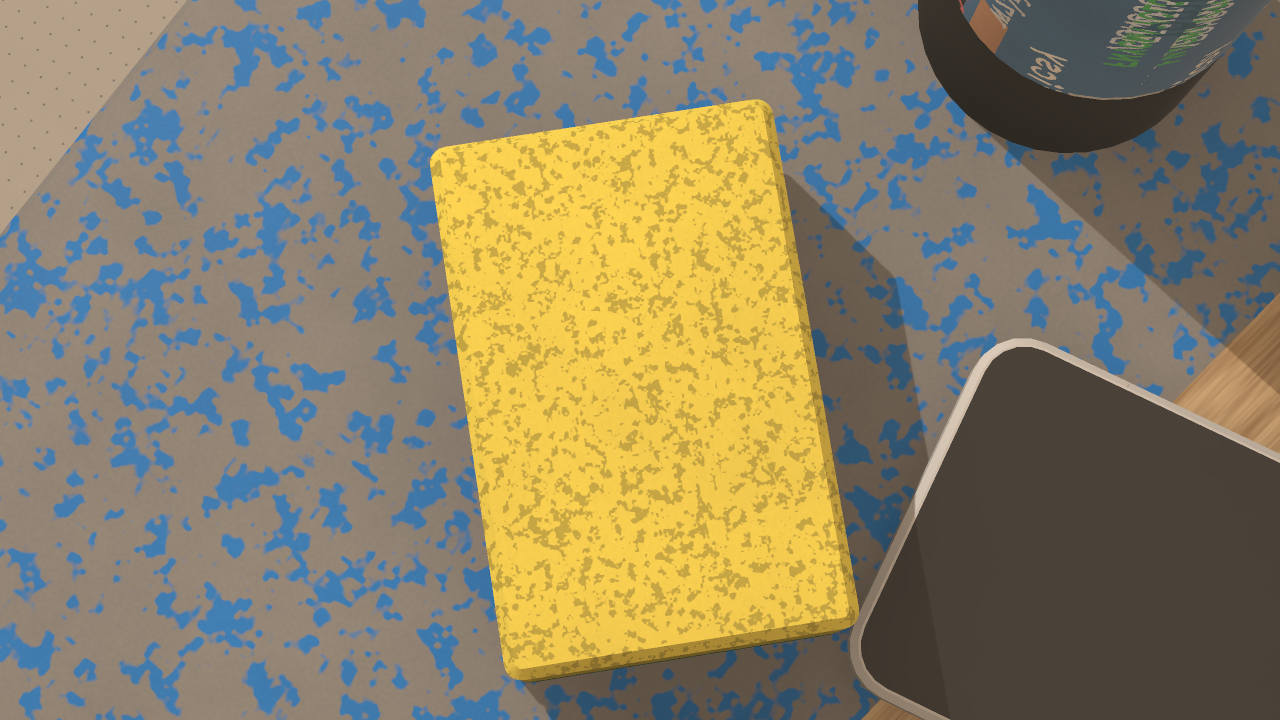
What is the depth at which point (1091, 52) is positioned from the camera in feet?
1.27

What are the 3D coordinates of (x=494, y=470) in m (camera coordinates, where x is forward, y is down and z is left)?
(0.408, 0.020, 0.027)

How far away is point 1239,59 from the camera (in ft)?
1.49

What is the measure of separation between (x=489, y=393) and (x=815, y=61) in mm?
103

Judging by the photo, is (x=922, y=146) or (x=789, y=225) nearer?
(x=789, y=225)

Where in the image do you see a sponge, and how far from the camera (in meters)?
(642, 392), 0.410 meters

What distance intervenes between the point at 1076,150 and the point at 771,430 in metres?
0.09

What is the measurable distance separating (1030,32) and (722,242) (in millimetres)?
68

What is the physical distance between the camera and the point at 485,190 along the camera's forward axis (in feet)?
1.36

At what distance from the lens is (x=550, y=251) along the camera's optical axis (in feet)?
1.36

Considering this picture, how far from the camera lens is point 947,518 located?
0.43 meters

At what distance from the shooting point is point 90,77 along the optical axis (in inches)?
49.22

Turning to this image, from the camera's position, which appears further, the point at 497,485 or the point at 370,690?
the point at 370,690

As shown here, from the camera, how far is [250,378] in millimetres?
444

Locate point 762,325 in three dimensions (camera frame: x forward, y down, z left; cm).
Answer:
(41.2, -0.6, -2.3)

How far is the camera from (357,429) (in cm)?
44.3

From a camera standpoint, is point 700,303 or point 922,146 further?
point 922,146

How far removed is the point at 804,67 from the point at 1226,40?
9.4 cm
